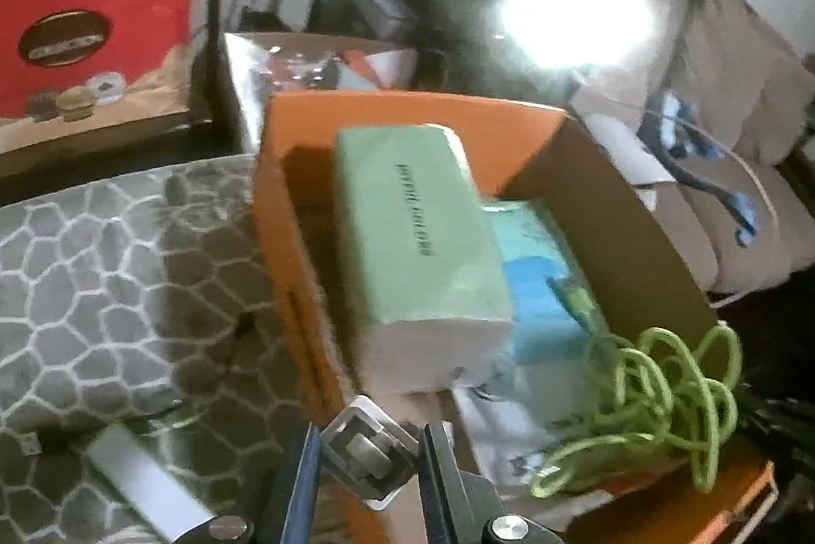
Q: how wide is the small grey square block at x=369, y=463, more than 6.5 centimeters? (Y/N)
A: N.
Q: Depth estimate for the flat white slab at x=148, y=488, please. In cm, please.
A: That's 19.4 centimeters.
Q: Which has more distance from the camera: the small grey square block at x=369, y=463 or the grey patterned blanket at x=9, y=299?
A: The grey patterned blanket, by depth.
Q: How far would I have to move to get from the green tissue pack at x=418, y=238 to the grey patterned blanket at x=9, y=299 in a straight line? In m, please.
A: approx 0.247 meters
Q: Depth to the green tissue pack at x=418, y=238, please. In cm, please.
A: It's roughly 21.3 centimeters from the lens.
